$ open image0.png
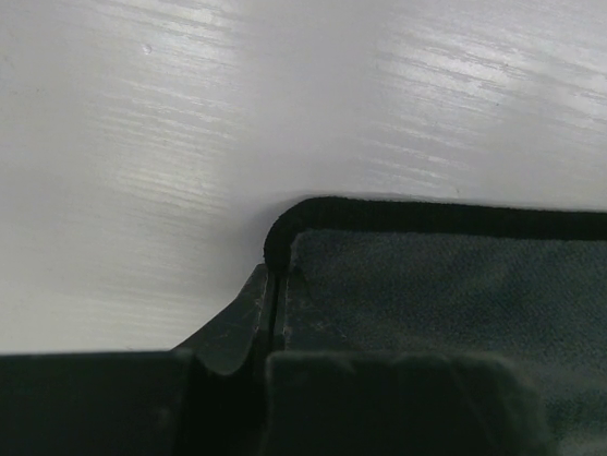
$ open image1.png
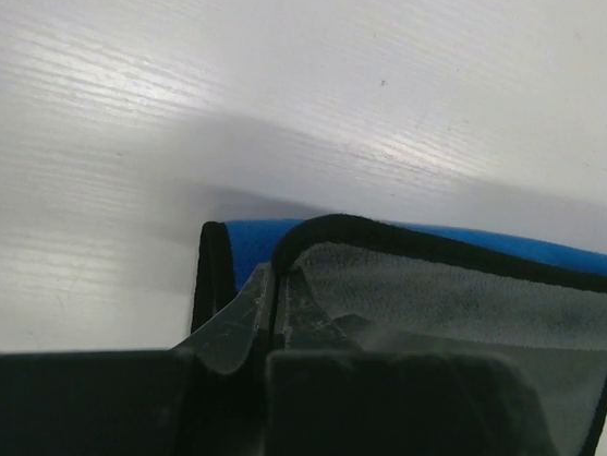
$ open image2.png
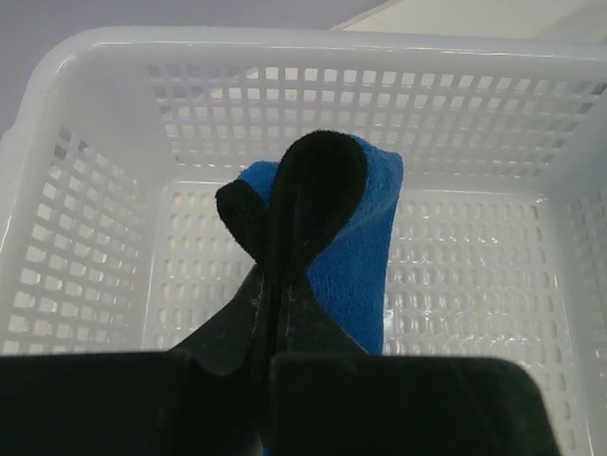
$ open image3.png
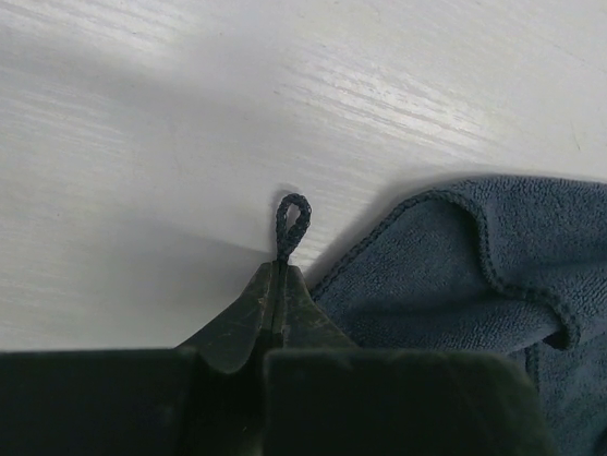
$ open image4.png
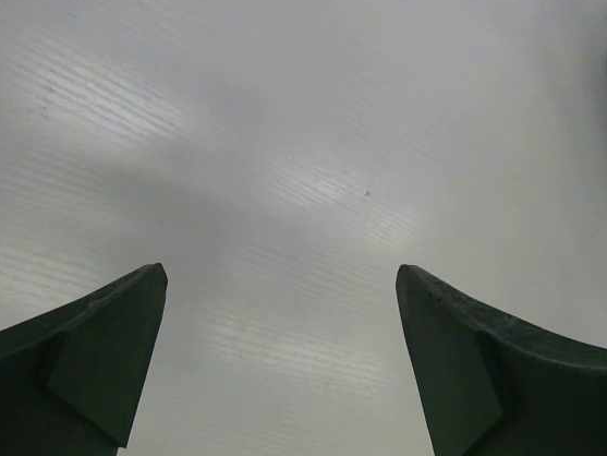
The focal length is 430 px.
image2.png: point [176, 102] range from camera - 23.9cm
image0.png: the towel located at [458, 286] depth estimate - 15.3cm
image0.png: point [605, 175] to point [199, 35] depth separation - 2.1cm
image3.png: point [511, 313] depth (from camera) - 15.9cm
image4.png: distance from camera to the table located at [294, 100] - 25.2cm
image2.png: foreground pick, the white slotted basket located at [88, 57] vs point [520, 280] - the white slotted basket located at [88, 57]
